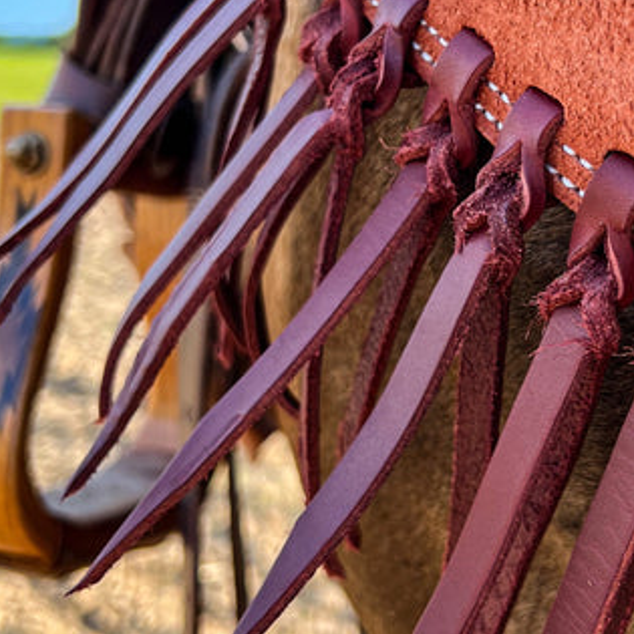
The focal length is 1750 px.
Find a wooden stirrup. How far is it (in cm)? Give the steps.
Location: (17, 371)
Endpoints: (25, 568), (57, 105)
Size in the image = √((57 - 25)² + (568 - 105)²) = 464 px
Physical size ≈ 15.3 cm
Distance from the camera = focal length × physical size / size in the image = 1750 × 15.3 / 464 = 57.7 cm
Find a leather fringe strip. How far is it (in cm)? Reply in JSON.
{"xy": [626, 520], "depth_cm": 30.0}
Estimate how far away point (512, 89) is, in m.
0.322
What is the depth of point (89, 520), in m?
0.605
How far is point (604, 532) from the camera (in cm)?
30.3
